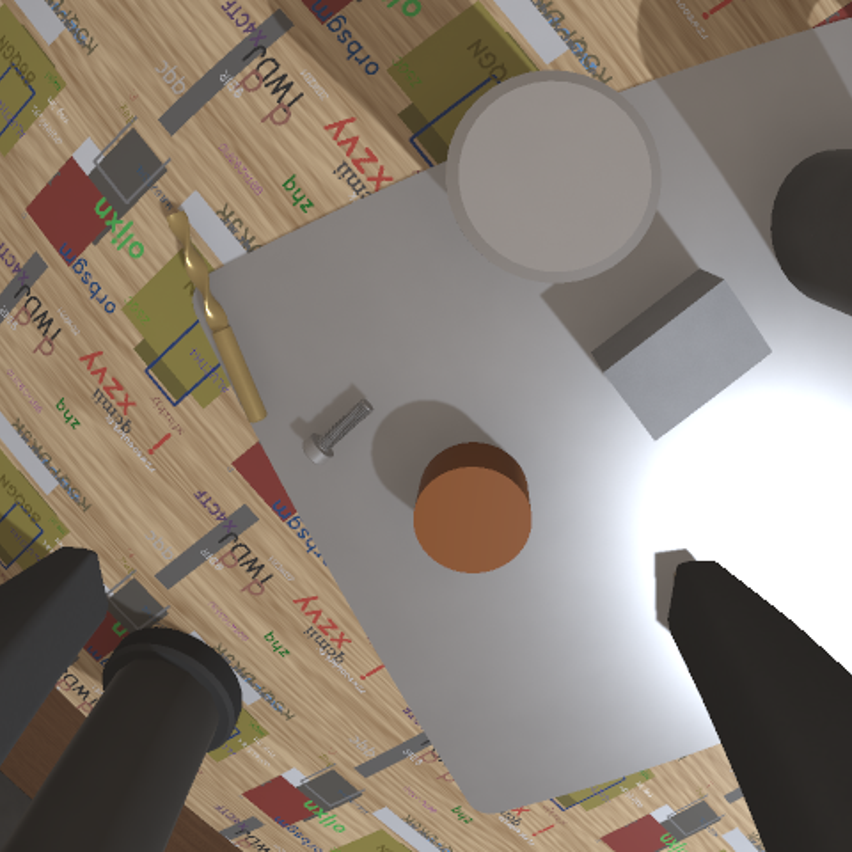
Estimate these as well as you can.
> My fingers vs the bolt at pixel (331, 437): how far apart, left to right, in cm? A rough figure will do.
5 centimeters to the left
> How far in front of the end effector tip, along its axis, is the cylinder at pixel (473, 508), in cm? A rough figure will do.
22 centimeters
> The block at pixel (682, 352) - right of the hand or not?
Yep
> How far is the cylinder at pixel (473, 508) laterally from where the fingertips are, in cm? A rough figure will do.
2 centimeters to the right
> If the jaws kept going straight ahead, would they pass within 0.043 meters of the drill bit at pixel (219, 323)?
Nope
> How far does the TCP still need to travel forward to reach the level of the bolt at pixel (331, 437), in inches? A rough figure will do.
10 inches
